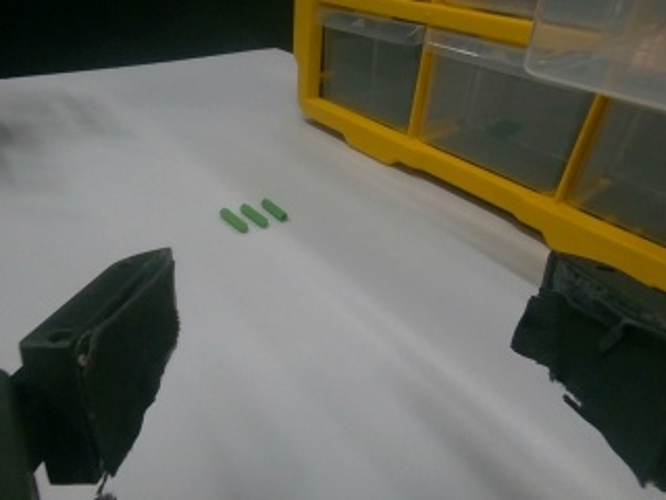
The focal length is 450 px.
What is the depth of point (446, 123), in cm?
33.0
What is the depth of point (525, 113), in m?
0.282
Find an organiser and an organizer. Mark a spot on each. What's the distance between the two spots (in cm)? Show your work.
Organiser: pixel (504, 119), depth ≈ 29.4 cm
Organizer: pixel (621, 176), depth ≈ 25.1 cm
Difference across the image ≈ 6.4 cm
Depth difference = 29.4 − 25.1 = 4.3 cm
Straight-line distance = √(difference across the image² + depth difference²) = √(6.4² + 4.3²) = 7.7 cm
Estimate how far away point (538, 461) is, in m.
0.168
